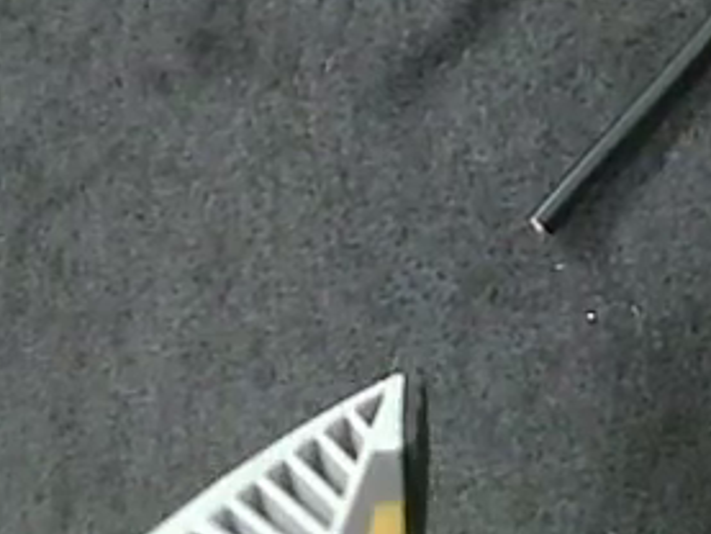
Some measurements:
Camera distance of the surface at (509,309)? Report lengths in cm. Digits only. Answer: 20.6
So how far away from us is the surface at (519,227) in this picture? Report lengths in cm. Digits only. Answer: 20.9
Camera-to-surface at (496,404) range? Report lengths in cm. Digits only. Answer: 20.3
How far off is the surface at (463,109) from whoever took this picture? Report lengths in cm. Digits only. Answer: 21.9
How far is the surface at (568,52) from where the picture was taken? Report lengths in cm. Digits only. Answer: 21.1
